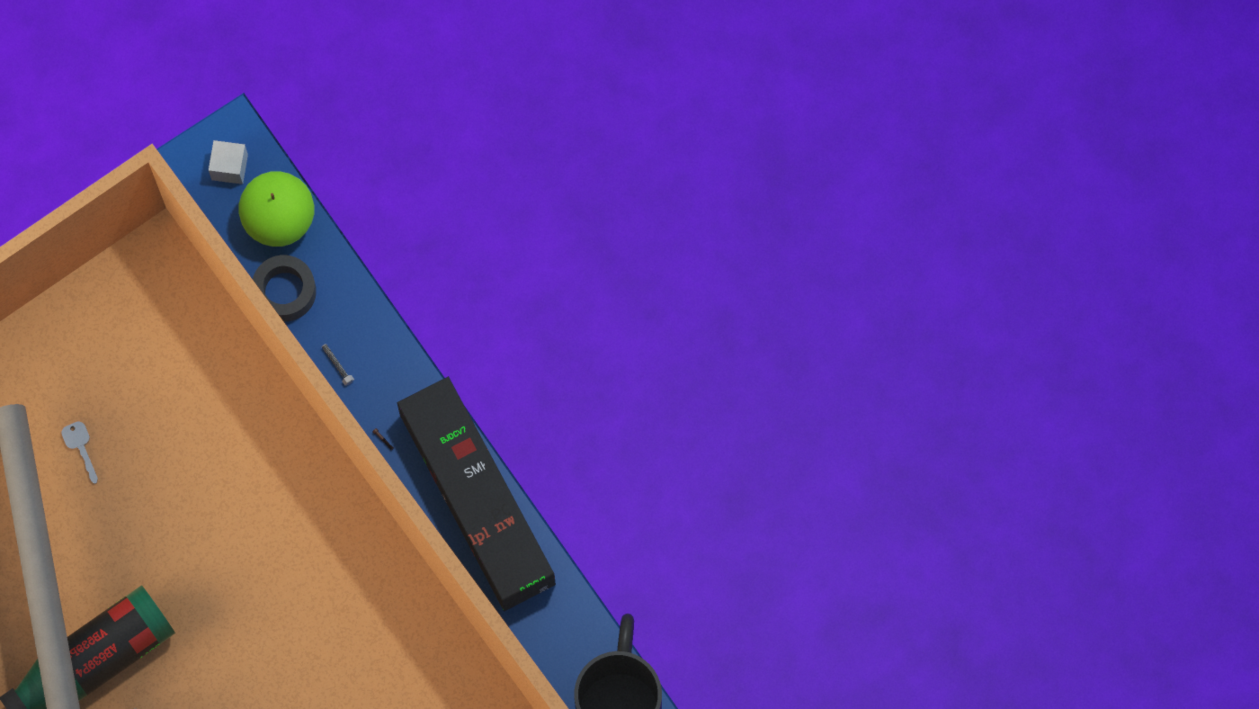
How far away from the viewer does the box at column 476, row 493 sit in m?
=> 3.16 meters
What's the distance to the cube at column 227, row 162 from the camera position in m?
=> 3.25 meters
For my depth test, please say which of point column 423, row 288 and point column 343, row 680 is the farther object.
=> point column 423, row 288
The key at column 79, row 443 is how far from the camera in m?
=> 3.21 meters
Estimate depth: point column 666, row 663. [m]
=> 4.01 meters
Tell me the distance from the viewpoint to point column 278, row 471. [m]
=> 3.20 meters
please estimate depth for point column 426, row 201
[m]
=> 4.14 meters
